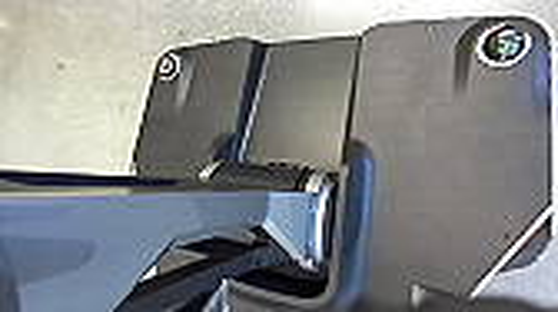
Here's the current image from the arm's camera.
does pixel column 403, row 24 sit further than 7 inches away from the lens Yes
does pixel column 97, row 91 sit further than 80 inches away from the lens No
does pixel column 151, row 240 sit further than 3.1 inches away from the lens Yes
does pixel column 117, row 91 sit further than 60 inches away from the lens No
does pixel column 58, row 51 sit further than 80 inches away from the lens No
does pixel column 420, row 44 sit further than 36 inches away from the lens No
